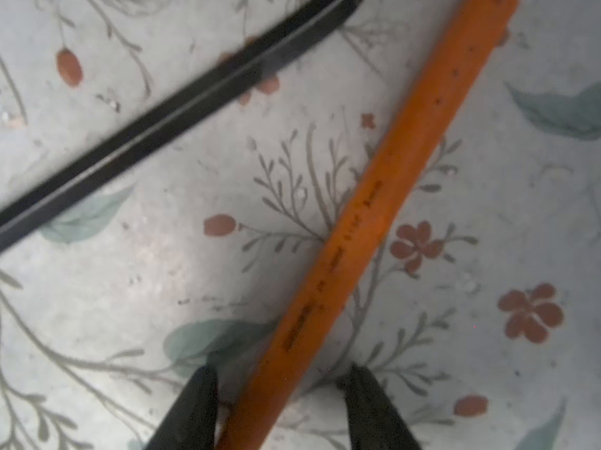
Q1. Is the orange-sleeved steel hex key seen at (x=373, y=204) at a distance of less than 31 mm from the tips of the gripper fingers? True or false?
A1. false

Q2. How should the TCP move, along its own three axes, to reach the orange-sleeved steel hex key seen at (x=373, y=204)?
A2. right: 22 mm; up: 45 mm; forward: 12 mm

